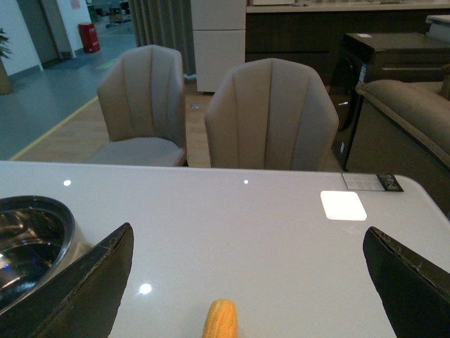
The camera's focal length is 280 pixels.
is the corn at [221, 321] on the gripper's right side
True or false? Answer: False
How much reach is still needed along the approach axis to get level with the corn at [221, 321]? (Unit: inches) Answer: 5.6 in ahead.
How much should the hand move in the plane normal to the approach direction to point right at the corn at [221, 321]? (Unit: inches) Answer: Move the gripper 0.5 in to the left and 11.1 in down.
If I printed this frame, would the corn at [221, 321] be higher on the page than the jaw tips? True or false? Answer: False.
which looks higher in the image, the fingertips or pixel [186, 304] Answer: The fingertips are higher in the image.
